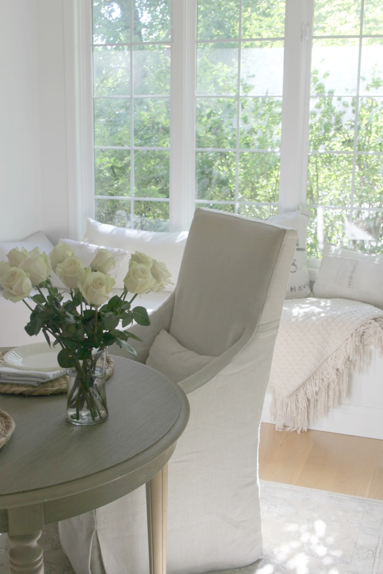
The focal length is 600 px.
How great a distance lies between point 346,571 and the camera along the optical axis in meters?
1.85

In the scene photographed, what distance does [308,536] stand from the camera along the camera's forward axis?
2031mm

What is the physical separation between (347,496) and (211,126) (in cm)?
224

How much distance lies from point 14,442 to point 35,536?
18 cm

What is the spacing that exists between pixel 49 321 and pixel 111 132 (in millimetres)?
2846

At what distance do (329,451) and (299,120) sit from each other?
1823 mm

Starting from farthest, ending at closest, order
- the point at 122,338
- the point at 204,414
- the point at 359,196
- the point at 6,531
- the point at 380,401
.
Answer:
the point at 359,196 → the point at 380,401 → the point at 204,414 → the point at 122,338 → the point at 6,531

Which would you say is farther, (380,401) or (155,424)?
(380,401)

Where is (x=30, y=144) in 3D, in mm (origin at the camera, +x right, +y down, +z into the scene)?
(-1011, -891, 3760)

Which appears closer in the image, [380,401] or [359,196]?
[380,401]

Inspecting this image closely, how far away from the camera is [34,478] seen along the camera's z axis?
103 cm

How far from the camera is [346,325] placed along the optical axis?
277cm

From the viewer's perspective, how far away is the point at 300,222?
3.30 meters

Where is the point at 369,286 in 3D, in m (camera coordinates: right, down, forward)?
(0.91, 0.00, 3.07)

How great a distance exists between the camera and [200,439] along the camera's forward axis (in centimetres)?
168

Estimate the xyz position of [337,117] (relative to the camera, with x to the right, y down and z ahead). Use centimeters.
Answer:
(82, -95, 335)

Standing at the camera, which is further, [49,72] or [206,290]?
[49,72]

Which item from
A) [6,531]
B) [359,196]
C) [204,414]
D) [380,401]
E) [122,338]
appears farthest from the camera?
[359,196]

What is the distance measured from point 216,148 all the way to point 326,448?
6.09 ft

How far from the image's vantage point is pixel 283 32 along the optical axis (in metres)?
3.35

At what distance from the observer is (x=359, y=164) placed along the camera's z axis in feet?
11.0

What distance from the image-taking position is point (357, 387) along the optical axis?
9.25 ft

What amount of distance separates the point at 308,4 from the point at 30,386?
108 inches
